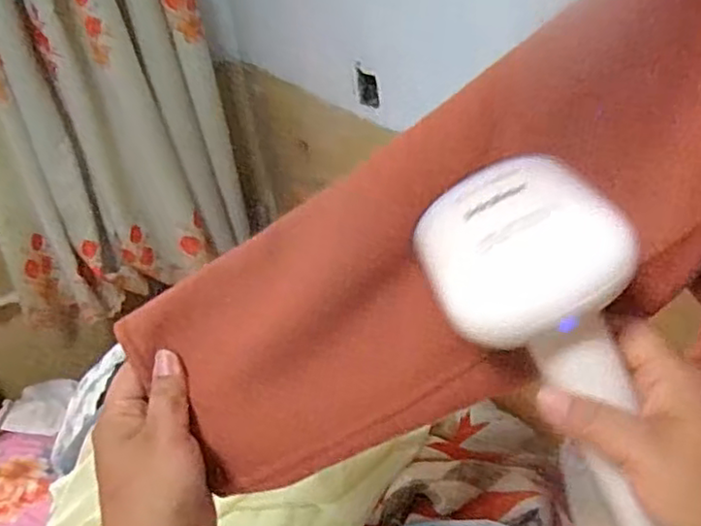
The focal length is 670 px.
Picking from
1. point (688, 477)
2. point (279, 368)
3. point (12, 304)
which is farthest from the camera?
point (12, 304)

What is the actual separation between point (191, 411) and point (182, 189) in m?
1.143

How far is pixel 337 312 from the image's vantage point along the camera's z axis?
0.415 metres

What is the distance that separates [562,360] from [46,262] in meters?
1.430

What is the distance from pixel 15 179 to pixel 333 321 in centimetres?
118.3

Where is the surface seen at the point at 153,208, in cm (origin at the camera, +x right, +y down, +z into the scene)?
(-42.4, -11.7, 148.5)

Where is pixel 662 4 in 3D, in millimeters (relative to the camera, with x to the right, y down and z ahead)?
(166, -137, 353)

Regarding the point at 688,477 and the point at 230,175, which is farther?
the point at 230,175

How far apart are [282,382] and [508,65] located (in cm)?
23.1

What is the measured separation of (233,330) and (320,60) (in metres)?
1.307

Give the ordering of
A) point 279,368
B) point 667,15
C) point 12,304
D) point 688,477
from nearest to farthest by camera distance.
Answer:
point 688,477
point 667,15
point 279,368
point 12,304

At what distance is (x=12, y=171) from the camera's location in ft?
4.497

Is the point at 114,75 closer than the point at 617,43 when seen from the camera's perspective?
No

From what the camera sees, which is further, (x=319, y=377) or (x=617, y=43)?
(x=319, y=377)

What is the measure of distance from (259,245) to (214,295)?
0.043 metres

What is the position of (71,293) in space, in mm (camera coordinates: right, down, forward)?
(-630, 71, 1556)

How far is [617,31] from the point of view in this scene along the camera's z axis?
1.185 feet

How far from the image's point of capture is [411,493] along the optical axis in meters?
0.803

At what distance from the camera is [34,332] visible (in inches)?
61.43

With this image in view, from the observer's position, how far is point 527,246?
311 mm

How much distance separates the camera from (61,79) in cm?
133.6

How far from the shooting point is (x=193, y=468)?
390 millimetres

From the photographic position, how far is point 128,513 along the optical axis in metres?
0.368
